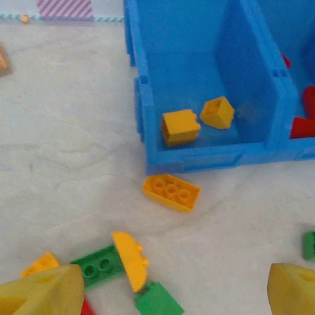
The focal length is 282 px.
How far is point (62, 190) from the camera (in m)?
0.337
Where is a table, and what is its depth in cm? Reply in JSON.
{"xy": [56, 158], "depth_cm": 35.4}
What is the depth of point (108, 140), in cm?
37.3
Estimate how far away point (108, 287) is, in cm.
29.7
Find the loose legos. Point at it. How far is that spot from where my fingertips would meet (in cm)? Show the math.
Where the fingertips would meet: at (175, 278), depth ~ 9.3 cm
Loose legos: at (171, 192), depth ~ 33.6 cm
Ahead = object depth - fingertip depth = 33.6 - 9.3 = 24.3 cm
Right of the fingertips ~ -0.2 cm
Down from the fingertips ~ -1.2 cm
Distance = sqrt(ahead**2 + right**2 + down**2) = sqrt(24.3**2 + (-0.2)**2 + (-1.2)**2) = 24.3 cm
